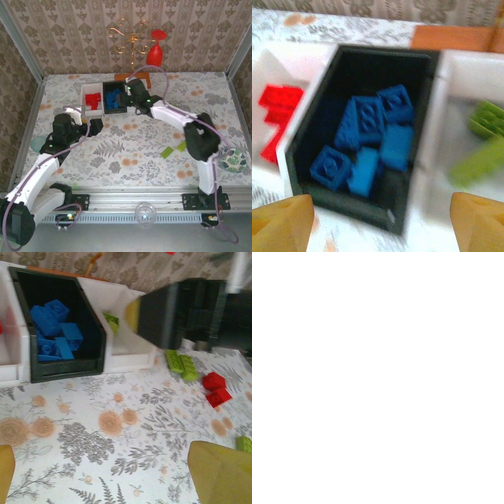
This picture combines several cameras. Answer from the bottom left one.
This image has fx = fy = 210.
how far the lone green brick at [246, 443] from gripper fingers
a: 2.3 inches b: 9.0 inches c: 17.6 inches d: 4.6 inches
c
